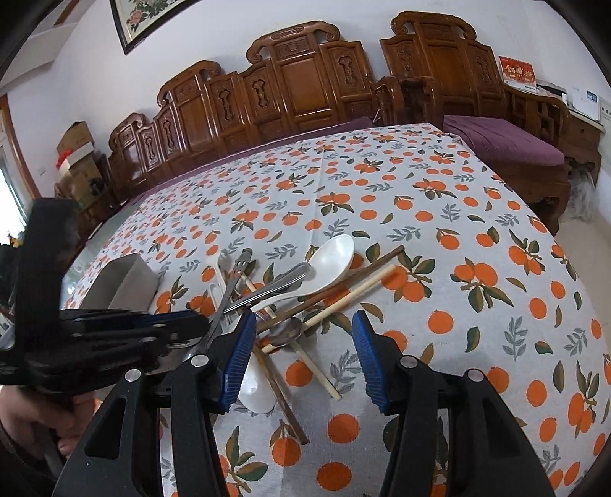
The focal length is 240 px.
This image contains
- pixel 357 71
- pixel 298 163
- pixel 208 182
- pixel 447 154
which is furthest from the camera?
pixel 357 71

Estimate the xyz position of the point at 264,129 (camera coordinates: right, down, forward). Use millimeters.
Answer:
(-223, -717, 1162)

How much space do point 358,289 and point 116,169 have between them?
225.6 cm

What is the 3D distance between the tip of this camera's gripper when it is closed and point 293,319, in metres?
0.062

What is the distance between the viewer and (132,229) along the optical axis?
21.36 inches

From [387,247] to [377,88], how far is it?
87.0 centimetres

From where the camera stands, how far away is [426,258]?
203 millimetres

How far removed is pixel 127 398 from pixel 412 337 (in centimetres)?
17.5

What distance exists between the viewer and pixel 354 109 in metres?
1.019

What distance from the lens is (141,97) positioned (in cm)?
110.9

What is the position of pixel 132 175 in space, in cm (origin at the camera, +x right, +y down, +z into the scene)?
(-142.2, -68.3, 147.3)

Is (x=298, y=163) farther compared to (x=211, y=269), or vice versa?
(x=298, y=163)

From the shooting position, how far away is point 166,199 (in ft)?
2.042

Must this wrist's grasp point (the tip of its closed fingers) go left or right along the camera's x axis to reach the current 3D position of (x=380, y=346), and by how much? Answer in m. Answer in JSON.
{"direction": "right", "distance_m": 0.030}

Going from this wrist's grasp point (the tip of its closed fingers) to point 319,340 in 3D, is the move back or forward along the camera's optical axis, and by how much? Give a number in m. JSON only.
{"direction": "forward", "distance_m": 0.048}

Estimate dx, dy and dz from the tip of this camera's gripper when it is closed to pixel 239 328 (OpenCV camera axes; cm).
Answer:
(-3.0, -0.5, -2.8)

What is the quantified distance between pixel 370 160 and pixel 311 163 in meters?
0.123

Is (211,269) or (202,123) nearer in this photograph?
(211,269)

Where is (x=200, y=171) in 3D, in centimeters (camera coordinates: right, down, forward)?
(-59.0, -49.0, 118.4)

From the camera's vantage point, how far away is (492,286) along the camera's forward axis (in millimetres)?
156

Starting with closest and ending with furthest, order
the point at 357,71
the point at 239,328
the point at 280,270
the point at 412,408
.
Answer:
1. the point at 412,408
2. the point at 239,328
3. the point at 280,270
4. the point at 357,71

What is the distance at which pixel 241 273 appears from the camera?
0.253 meters

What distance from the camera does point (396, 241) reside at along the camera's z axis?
230 mm

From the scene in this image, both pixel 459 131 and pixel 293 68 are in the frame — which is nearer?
pixel 459 131

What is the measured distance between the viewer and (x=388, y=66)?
87.7 cm

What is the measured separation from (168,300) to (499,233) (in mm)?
405

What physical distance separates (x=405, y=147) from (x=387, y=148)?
1.47 inches
